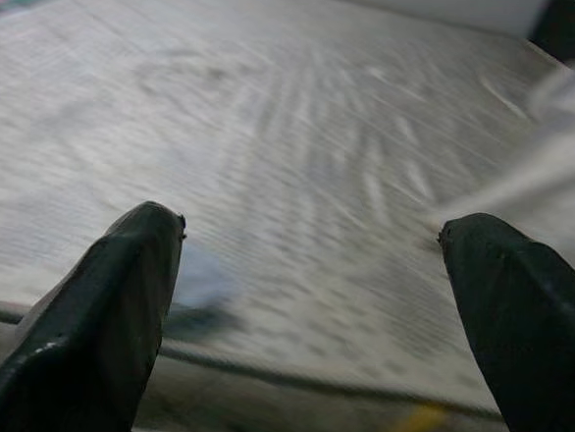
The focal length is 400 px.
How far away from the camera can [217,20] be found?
2.690 feet

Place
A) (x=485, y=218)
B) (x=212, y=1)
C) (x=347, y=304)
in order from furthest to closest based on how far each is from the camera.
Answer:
(x=212, y=1) → (x=347, y=304) → (x=485, y=218)

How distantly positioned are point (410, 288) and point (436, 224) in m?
0.065

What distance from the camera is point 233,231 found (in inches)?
13.57

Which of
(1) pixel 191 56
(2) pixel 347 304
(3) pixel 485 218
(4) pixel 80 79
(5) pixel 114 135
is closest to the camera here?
(3) pixel 485 218

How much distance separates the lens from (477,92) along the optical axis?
0.792m

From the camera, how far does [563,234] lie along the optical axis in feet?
1.050

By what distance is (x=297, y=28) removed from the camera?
2.920 feet

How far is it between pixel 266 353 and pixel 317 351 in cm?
3.5

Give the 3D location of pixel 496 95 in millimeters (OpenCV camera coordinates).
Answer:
(422, -242, 806)

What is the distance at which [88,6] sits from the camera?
0.732 metres

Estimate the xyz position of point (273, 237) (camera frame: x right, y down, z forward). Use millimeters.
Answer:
(-13, 18, 348)

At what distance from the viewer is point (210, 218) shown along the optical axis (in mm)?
351

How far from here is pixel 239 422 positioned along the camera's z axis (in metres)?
0.263

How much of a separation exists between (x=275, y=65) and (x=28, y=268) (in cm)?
52.3

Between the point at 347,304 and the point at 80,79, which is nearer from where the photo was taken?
the point at 347,304

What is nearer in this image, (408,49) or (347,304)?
(347,304)

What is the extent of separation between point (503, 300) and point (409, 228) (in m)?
0.331

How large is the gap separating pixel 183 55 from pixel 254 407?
0.555 metres

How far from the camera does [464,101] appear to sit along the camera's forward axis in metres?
0.733

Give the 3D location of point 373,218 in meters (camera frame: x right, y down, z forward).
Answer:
(0.085, 0.002, 0.400)

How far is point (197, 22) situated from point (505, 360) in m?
0.853

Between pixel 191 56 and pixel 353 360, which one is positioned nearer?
pixel 353 360
